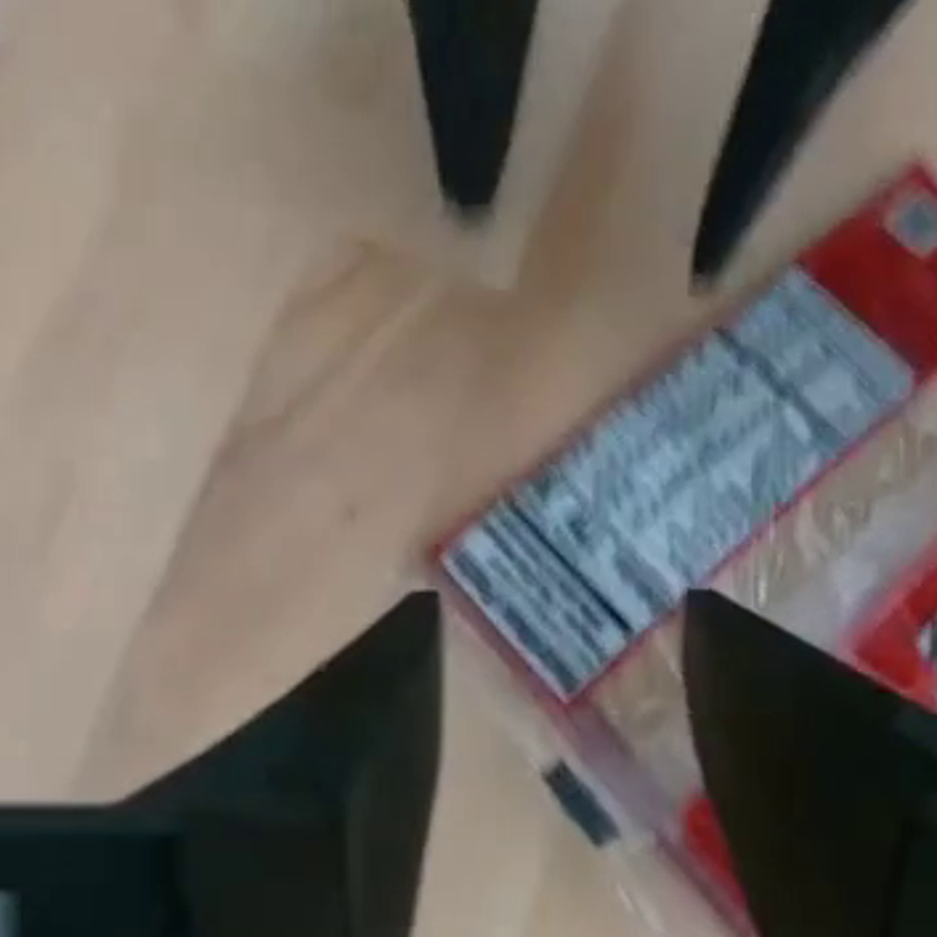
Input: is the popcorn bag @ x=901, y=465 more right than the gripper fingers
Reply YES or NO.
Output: YES
